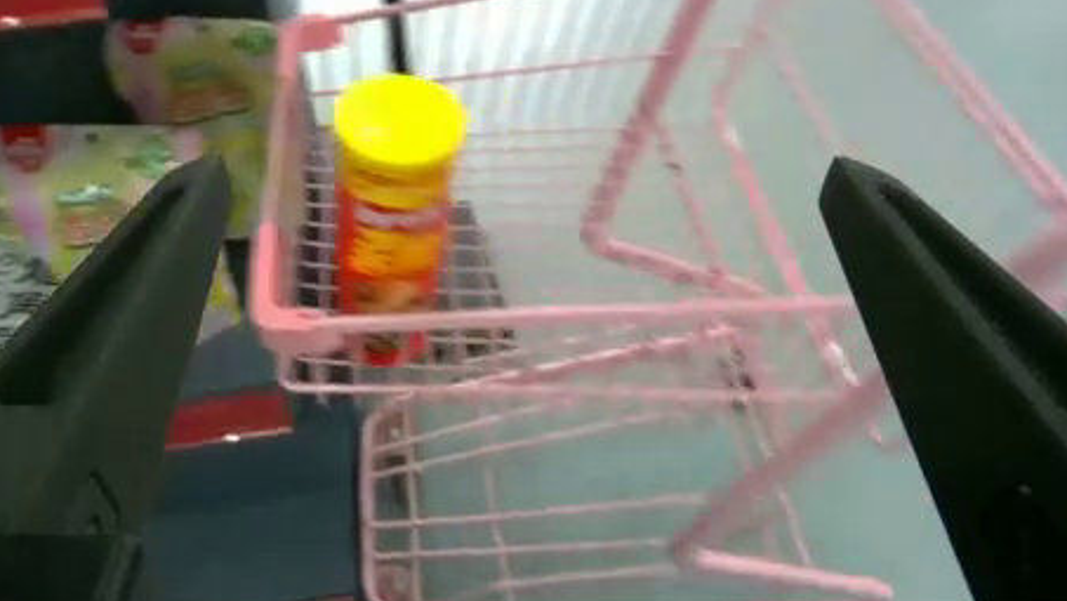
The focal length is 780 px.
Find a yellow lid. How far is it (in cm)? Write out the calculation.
Position in the image: (401, 116)
Opposite edges: (335, 106), (463, 138)
Size in pixels = √((463 − 335)² + (138 − 106)²) = 132 px
Actual size ≈ 7.1 cm
Depth = focal length × actual size ÷ size in pixels = 780 × 7.1 ÷ 132 = 42.0 cm
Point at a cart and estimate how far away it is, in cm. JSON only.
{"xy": [684, 434], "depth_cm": 115.6}
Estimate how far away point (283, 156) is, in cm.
53.9
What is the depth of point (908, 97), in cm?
170.1
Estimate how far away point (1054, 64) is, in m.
1.805
